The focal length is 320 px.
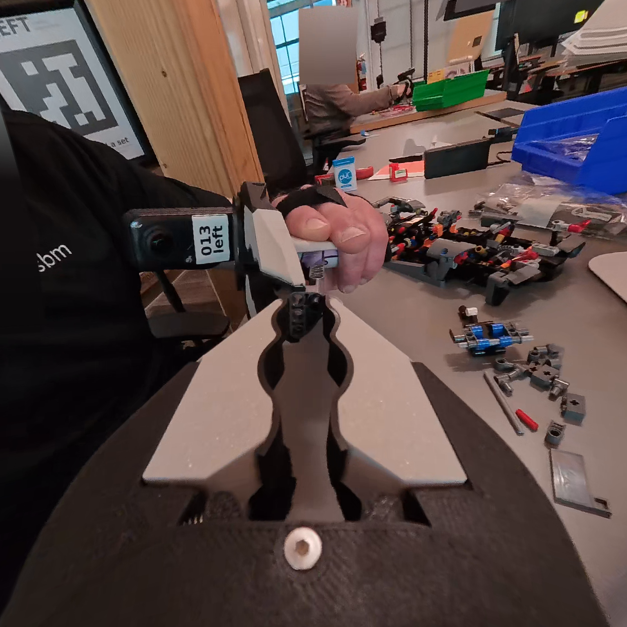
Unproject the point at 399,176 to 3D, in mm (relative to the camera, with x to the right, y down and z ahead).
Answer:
(205, -326, 784)

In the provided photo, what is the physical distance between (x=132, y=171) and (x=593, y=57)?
515mm

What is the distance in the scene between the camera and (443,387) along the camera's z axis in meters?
0.09

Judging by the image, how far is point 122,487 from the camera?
5.9 centimetres

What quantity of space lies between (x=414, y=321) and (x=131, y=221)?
0.867 ft

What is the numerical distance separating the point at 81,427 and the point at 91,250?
18.1cm

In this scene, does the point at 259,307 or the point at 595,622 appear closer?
the point at 595,622

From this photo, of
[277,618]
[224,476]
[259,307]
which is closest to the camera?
[277,618]

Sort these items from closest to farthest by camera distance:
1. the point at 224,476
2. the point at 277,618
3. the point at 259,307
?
the point at 277,618
the point at 224,476
the point at 259,307

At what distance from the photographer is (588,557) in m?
0.15

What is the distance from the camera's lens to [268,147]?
1426 mm

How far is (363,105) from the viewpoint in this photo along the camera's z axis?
1.73 meters

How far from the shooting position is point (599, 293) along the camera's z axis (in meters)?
0.31

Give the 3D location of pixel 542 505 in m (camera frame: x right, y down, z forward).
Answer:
(0.043, 0.036, 0.058)

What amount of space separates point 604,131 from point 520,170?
0.24 meters

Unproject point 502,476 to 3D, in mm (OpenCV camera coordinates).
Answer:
(38, 33, 63)

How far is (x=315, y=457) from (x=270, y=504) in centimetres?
4.3

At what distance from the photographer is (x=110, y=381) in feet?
1.07

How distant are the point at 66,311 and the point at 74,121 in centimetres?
64.2

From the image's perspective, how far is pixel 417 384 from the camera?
8.6 cm

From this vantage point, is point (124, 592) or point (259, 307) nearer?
point (124, 592)

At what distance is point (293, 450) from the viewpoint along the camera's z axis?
0.23 metres
